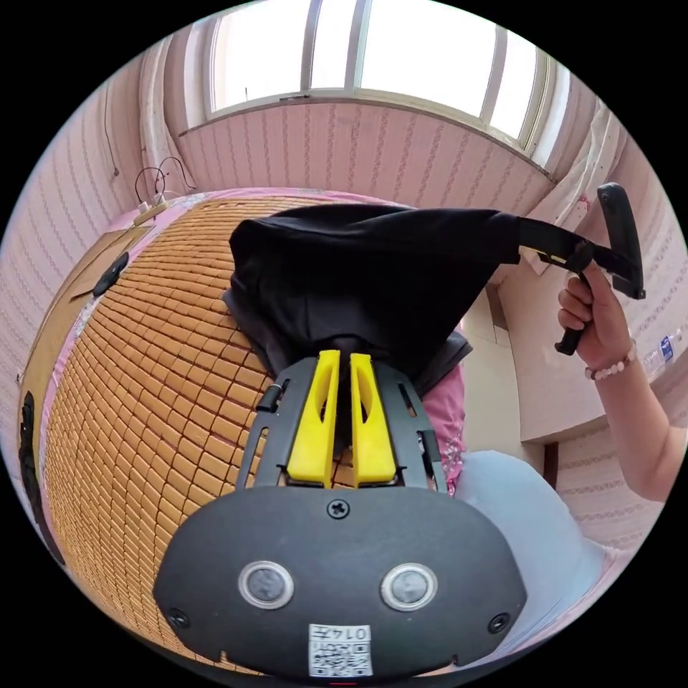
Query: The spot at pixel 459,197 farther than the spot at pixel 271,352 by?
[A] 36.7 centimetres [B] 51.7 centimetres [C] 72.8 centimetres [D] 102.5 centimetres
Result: B
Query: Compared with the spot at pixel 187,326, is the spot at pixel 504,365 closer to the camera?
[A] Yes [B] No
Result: B
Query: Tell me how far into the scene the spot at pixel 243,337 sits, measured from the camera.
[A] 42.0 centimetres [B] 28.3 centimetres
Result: B
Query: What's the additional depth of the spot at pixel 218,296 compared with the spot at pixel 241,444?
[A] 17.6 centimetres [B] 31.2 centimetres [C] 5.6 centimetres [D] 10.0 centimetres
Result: D
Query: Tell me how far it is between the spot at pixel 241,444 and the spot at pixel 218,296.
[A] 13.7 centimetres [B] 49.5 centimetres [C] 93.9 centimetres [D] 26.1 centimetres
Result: D
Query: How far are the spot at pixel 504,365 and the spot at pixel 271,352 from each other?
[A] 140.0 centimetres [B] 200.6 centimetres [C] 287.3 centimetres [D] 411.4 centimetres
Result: A
